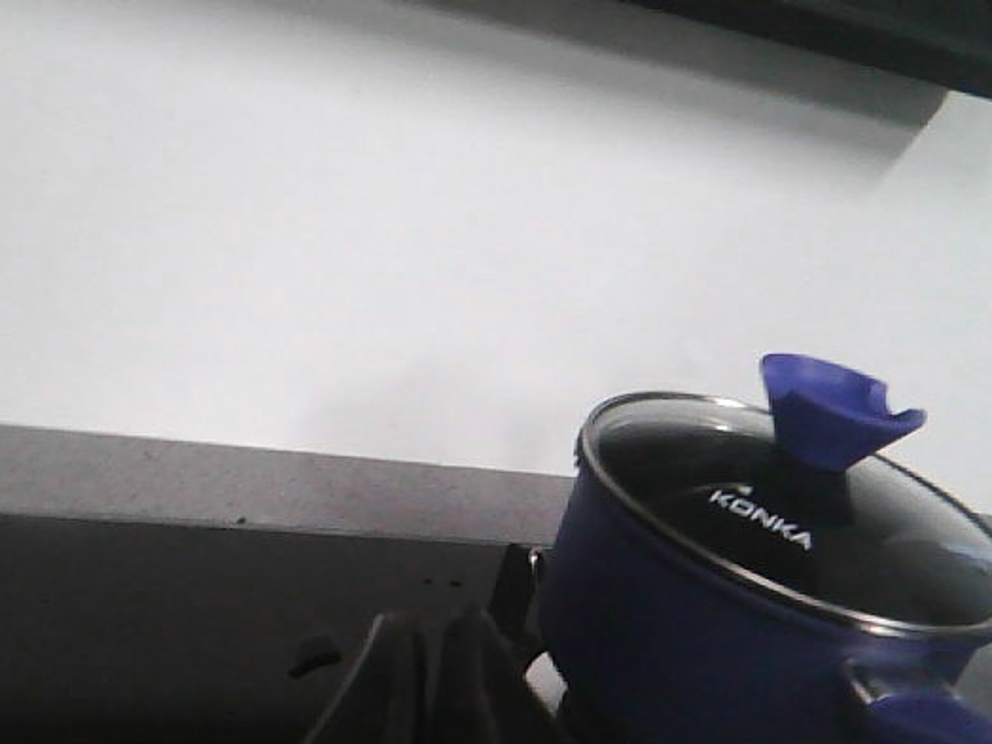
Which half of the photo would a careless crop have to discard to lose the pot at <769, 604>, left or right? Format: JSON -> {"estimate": "right"}
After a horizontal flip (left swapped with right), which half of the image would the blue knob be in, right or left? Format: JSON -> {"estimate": "left"}
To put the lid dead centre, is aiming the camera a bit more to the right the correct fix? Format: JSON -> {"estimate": "yes"}
